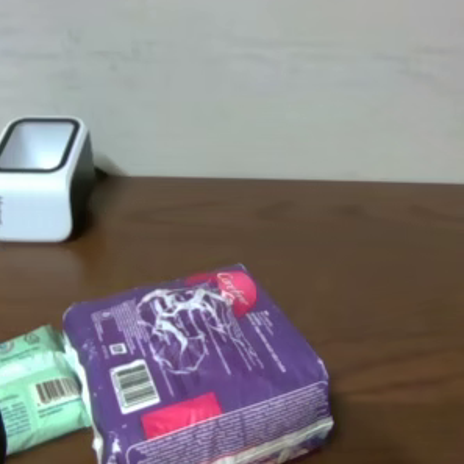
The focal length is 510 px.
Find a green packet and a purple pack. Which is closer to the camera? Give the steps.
Green packet: pixel (22, 369), depth ≈ 28.5 cm
Purple pack: pixel (205, 381), depth ≈ 24.1 cm
Depths: 24.1 < 28.5
Closer: purple pack
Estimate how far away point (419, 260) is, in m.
0.451
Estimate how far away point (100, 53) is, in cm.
53.1
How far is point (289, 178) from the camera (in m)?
0.600
